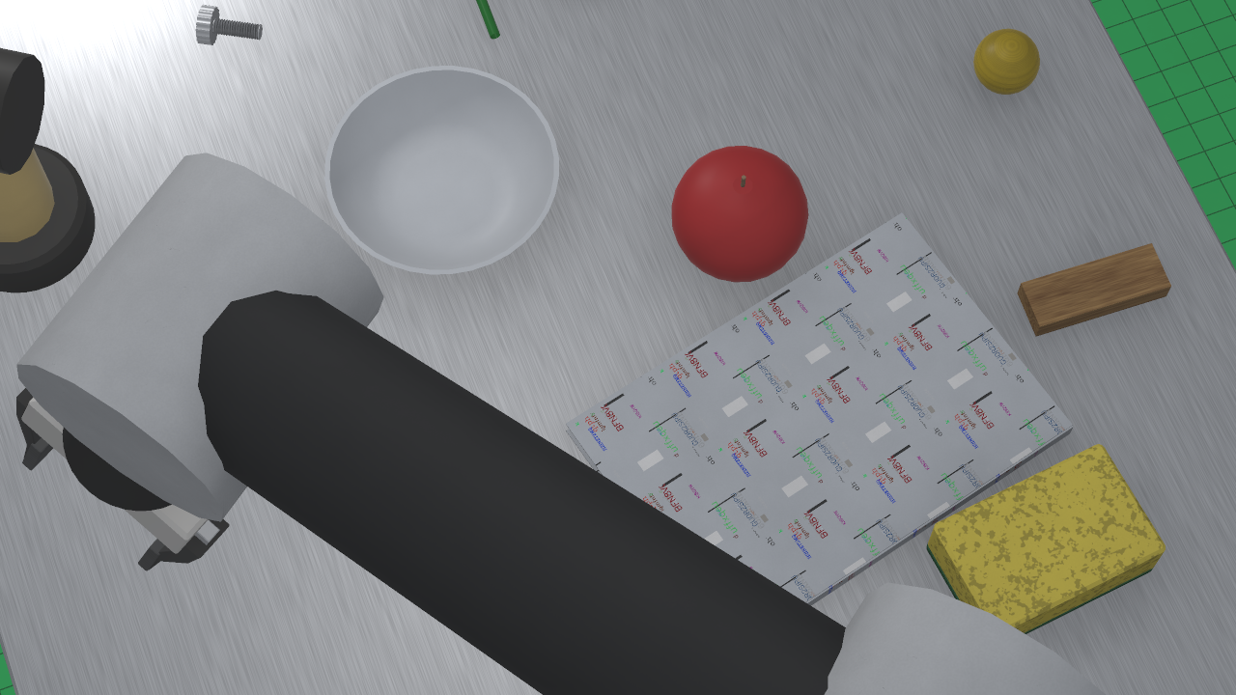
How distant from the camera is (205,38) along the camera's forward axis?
1.491 meters

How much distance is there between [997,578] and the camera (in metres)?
1.333

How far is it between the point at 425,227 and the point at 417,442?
540mm

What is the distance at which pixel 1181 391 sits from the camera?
55.81 inches

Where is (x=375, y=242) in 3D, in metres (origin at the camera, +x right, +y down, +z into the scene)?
(-0.142, -0.061, 1.431)

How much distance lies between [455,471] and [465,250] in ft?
1.774

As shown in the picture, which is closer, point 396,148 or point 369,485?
point 369,485

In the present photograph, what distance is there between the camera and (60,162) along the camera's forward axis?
4.707 feet

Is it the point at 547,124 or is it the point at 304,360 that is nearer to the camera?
the point at 304,360

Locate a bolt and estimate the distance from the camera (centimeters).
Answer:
(216, 26), 149.4 centimeters

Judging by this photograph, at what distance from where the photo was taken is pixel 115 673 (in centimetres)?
135.0

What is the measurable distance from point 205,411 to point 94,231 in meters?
0.501

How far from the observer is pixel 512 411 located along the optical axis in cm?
141.2

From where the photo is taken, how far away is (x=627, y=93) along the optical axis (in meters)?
1.494

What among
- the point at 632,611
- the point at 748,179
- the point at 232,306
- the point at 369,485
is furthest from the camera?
the point at 748,179

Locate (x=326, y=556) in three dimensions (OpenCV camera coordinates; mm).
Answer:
(-164, 118, 1377)

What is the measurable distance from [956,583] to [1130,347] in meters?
0.189

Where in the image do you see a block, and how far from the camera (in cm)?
[1093, 290], 142.7 cm

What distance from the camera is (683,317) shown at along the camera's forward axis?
4.709 feet
